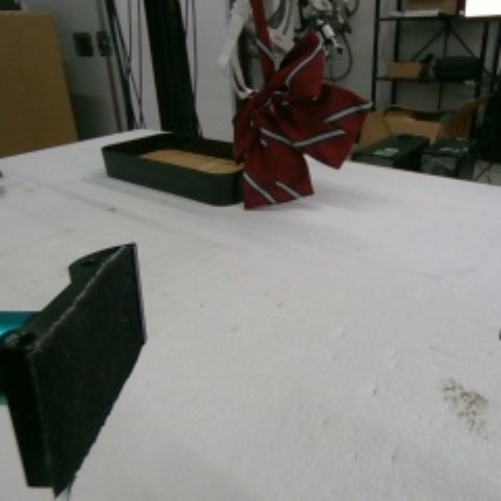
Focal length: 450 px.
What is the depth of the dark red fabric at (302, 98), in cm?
36.4
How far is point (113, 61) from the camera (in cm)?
200.9
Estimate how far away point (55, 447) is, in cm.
6.7
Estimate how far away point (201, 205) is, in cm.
41.5
